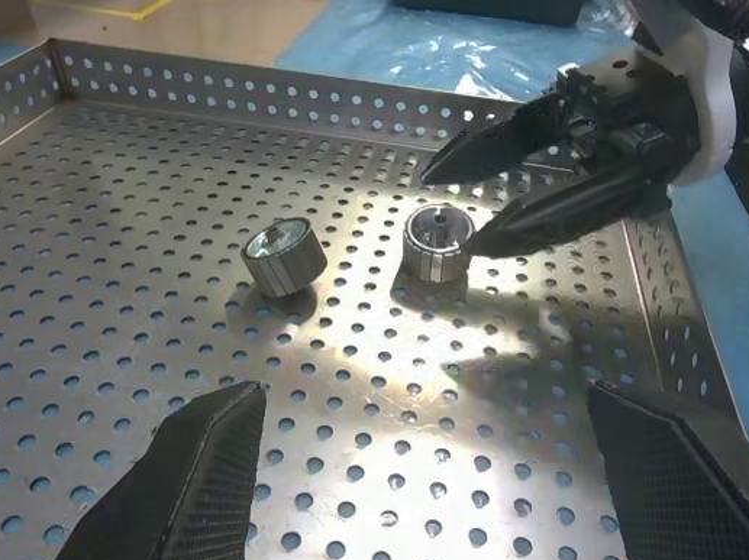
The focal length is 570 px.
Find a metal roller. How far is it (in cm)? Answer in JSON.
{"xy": [283, 256], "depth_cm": 24.7}
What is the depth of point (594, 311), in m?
0.27
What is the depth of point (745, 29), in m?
0.19
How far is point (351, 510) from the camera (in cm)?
19.4
